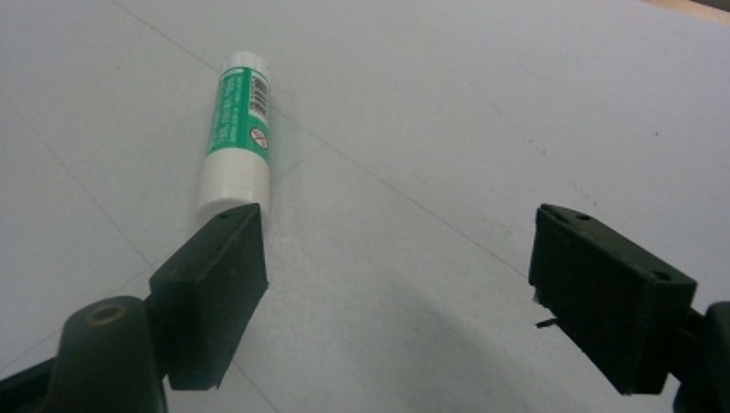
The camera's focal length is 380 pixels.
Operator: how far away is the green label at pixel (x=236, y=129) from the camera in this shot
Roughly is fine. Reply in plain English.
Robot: Depth: 15 cm.
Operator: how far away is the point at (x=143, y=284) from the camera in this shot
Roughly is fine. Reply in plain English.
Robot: Depth: 13 cm.
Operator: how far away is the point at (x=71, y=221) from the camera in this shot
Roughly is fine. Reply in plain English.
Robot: Depth: 15 cm.
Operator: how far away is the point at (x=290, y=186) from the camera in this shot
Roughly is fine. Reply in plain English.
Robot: Depth: 16 cm.
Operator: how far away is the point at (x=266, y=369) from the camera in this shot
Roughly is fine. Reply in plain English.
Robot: Depth: 12 cm.
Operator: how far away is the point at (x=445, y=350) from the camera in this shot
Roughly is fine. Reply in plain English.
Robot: Depth: 13 cm.
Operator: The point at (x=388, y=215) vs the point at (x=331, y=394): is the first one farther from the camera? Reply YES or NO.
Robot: YES
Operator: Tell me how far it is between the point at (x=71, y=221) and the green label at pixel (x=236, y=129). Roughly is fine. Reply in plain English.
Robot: Around 8 cm, point to point.
